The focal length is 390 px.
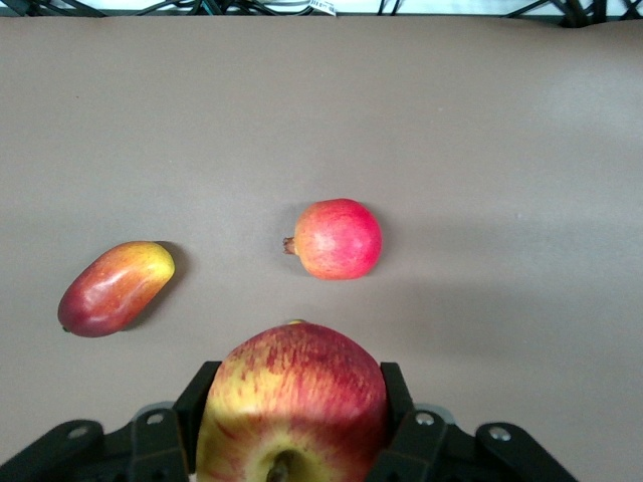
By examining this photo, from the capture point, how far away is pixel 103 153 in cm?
40.1

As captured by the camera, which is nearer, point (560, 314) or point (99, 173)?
point (560, 314)

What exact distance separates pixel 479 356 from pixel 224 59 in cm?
39.1

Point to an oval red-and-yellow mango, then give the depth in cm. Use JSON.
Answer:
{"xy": [114, 287], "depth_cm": 34.9}

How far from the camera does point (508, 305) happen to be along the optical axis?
37.9 centimetres

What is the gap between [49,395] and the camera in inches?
16.28

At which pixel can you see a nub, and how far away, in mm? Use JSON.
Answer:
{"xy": [289, 245], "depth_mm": 350}

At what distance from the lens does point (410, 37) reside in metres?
0.377

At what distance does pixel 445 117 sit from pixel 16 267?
0.471 meters

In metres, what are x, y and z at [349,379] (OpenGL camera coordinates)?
(0.008, -0.044, -0.127)

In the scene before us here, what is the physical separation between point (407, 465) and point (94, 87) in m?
0.457

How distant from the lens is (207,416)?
4.88 inches

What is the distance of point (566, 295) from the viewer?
1.230 feet

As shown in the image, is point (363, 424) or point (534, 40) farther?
point (534, 40)

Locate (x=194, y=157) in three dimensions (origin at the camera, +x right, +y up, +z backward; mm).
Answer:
(-132, 90, -395)

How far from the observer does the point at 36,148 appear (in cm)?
40.5

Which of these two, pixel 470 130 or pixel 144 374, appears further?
pixel 144 374

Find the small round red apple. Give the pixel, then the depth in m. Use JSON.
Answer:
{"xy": [296, 398], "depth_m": 0.119}

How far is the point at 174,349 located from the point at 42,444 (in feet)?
1.047

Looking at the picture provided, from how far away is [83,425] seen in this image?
0.353ft
